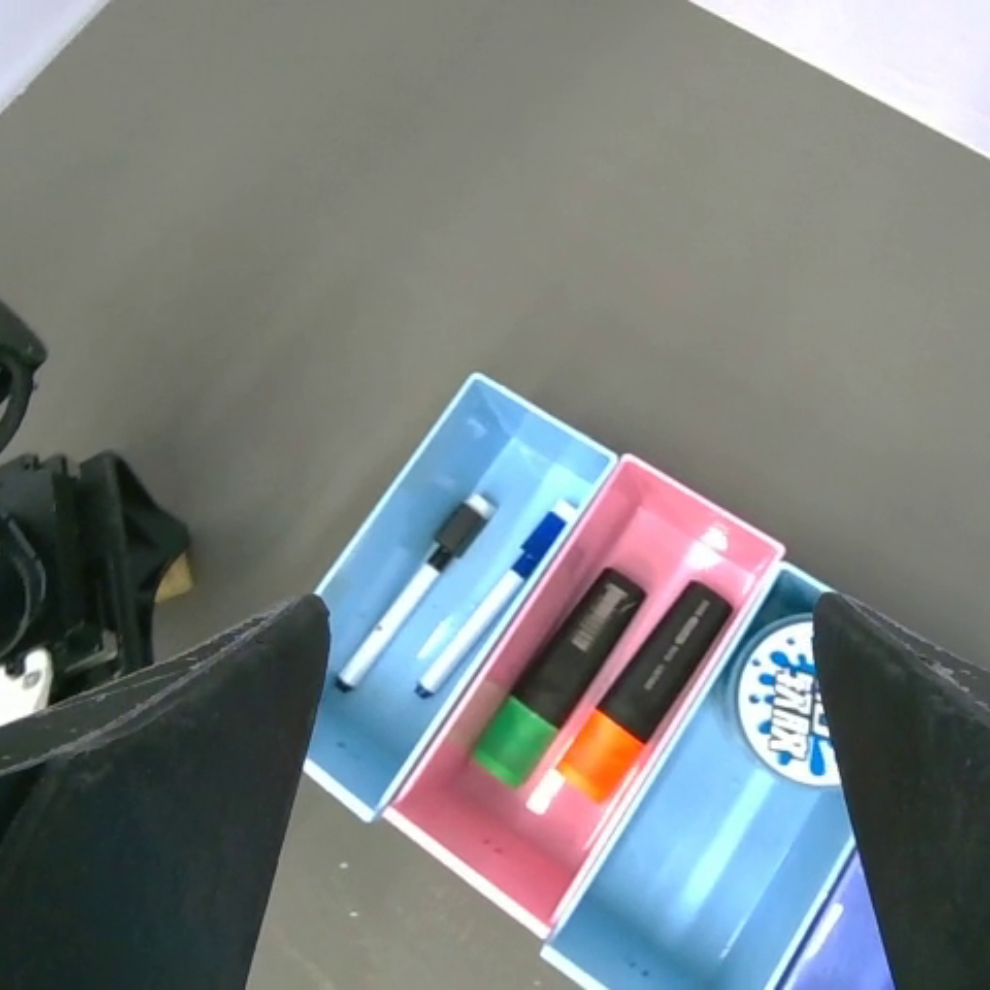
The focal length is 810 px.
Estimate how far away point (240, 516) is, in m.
0.411
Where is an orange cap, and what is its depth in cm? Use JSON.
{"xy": [601, 757], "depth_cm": 35.1}
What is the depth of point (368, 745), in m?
0.364
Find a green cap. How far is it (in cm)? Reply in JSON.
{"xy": [518, 737], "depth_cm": 35.5}
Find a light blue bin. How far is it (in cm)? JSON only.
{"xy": [500, 448], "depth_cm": 40.1}
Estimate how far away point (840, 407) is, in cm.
39.8
